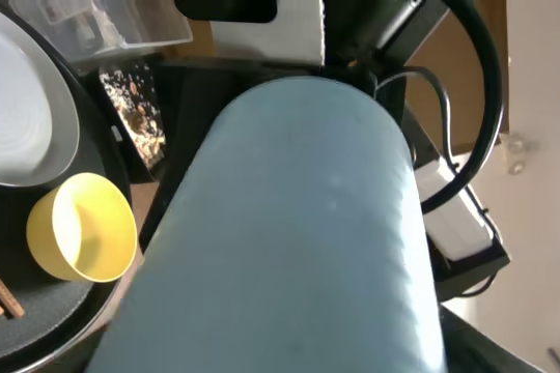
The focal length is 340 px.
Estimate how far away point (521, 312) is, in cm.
278.5
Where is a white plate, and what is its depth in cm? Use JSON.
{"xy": [15, 109], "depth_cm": 35.2}
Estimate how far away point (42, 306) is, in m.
0.32
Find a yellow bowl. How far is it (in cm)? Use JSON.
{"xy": [82, 226], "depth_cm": 39.6}
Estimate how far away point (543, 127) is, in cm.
228.6
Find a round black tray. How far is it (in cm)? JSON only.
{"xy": [3, 343], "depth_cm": 28.3}
